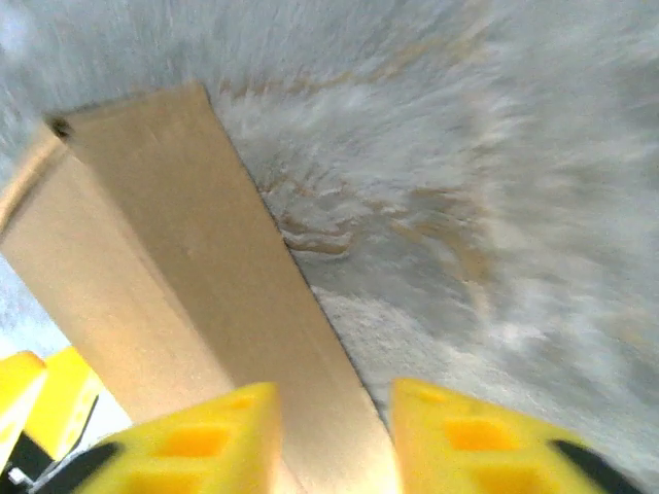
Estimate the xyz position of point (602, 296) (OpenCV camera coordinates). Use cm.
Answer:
(6.1, 1.1, 9.0)

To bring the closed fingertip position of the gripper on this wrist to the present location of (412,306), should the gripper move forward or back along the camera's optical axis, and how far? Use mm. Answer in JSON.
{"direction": "forward", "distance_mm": 30}

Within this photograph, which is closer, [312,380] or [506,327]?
[506,327]

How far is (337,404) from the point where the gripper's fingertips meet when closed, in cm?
6.2

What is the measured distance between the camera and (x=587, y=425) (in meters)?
0.11

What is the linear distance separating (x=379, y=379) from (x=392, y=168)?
8.4cm

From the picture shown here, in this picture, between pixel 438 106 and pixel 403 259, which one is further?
pixel 403 259

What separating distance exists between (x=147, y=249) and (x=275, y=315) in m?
0.05

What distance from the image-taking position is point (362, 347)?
0.480 feet

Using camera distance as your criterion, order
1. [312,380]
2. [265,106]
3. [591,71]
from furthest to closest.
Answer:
[312,380] > [265,106] > [591,71]

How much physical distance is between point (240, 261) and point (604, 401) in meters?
0.11

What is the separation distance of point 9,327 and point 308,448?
1.949 feet

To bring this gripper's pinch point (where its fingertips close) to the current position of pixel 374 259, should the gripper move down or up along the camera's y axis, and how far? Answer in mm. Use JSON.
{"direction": "up", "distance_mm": 32}

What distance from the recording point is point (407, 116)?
9.4 centimetres

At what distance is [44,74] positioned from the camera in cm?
17.2

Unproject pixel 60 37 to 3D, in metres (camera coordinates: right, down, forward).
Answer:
(-0.104, -0.081, 0.153)

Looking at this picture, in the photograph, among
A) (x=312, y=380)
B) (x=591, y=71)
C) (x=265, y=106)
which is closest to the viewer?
(x=591, y=71)

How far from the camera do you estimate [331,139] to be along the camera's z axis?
0.357 feet

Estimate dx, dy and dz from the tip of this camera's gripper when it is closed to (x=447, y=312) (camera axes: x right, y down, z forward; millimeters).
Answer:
(33, -17, 24)

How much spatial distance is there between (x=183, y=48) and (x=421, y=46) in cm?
7.6

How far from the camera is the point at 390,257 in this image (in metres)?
0.12

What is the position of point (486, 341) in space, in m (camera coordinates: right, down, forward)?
(0.044, 0.027, 0.114)

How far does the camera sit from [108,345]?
171mm

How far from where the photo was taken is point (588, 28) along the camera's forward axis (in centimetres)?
6.9

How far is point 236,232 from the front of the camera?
0.13 meters

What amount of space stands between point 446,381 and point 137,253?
0.10 meters

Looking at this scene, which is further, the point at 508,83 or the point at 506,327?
the point at 506,327
